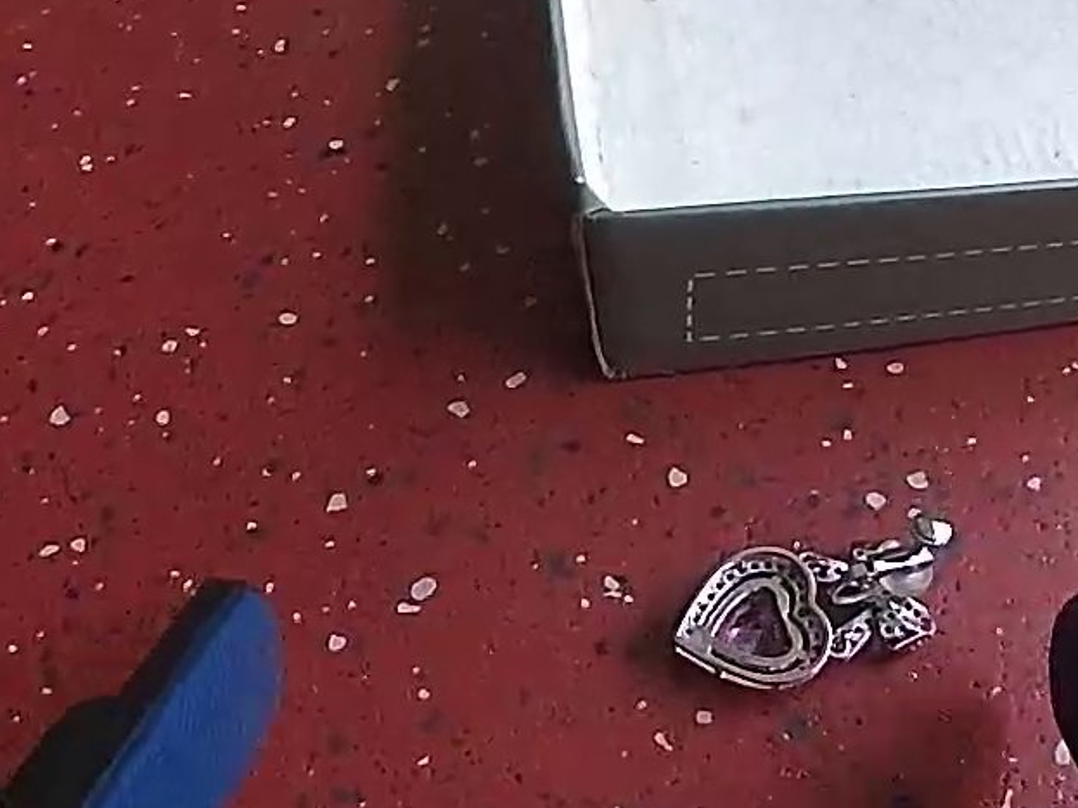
Estimate the silver heart pendant's real width, not how big it looks in the image. Use cm. Reply in plain English.
Answer:
The silver heart pendant is approximately 1.8 centimetres in width.
Give me the direct distance from the silver heart pendant @ (757, 628) to the shallow grey tray @ (902, 128). Use cm. Reply in plain English.
Answer:
The distance of the silver heart pendant @ (757, 628) from the shallow grey tray @ (902, 128) is about 9.2 centimetres.
Estimate how far from the lens the shallow grey tray is. Use cm. Reply in plain English.
Answer:
Measured from the camera, the shallow grey tray is 18.0 centimetres away.
